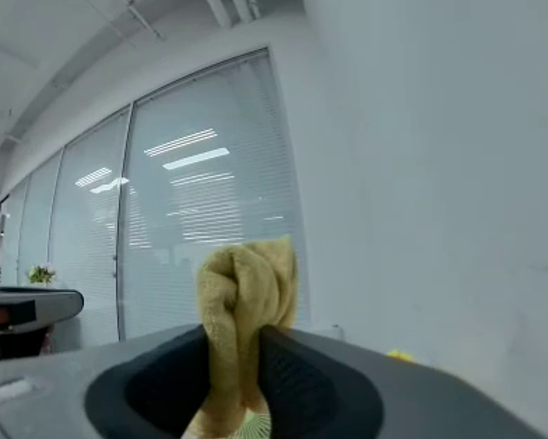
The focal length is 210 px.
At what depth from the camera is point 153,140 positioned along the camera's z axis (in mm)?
1170

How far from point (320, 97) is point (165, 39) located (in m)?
1.621

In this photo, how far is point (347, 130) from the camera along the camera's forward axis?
0.901 metres

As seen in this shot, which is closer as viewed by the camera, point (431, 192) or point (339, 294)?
point (431, 192)

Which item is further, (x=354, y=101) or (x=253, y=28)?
(x=253, y=28)

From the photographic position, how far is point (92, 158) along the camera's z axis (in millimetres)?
1295

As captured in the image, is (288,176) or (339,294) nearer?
(339,294)

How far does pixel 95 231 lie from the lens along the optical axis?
1.128m

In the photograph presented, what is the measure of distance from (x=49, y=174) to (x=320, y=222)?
2669 millimetres

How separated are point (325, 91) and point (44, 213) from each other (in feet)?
8.606

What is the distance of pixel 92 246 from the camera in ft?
3.640

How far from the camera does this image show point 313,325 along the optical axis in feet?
2.531

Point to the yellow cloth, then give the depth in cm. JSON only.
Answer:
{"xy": [243, 285], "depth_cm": 9.9}

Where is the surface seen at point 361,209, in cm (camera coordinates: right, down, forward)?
(34.6, -4.1, 82.4)

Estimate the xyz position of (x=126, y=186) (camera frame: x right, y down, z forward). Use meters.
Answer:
(-0.939, -0.218, 1.140)

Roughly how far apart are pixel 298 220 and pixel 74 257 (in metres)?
1.621

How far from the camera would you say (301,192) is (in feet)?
2.912

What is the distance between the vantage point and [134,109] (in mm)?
1286
